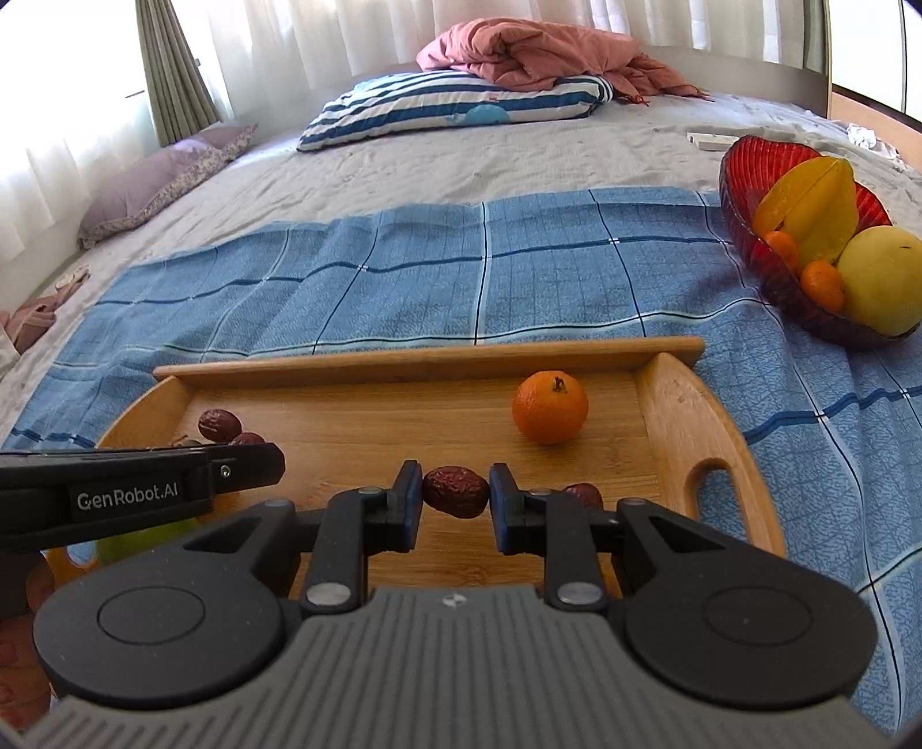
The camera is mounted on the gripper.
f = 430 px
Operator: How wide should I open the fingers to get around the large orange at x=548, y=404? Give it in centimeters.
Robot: 3.4
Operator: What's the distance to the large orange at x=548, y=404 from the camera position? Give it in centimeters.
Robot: 18.6
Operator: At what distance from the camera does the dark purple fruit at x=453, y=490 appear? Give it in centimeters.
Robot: 12.2
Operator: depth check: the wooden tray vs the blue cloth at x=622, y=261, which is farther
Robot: blue cloth
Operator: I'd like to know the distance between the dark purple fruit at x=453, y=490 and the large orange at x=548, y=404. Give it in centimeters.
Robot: 7.8
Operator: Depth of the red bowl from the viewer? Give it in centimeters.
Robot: 26.5
